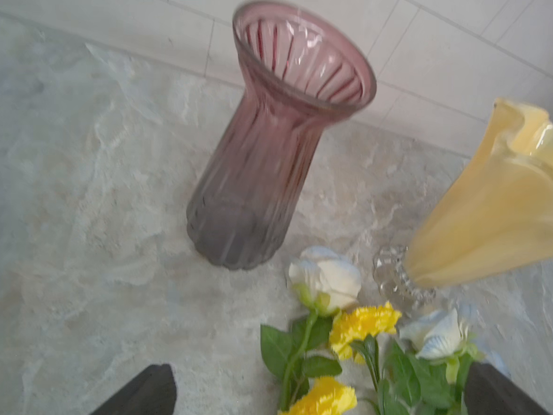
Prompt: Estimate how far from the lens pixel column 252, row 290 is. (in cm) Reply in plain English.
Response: Pixel column 252, row 290 sits 33.0cm from the camera.

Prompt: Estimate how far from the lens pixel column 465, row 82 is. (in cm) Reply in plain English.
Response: Pixel column 465, row 82 sits 51.3cm from the camera.

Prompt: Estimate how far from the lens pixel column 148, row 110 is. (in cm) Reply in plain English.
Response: Pixel column 148, row 110 sits 41.1cm from the camera.

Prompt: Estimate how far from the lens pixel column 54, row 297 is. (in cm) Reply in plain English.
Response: Pixel column 54, row 297 sits 28.3cm from the camera.

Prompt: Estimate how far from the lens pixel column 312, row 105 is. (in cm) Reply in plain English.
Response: Pixel column 312, row 105 sits 18.9cm from the camera.

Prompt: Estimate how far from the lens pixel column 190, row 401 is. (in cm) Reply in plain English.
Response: Pixel column 190, row 401 sits 26.9cm from the camera.

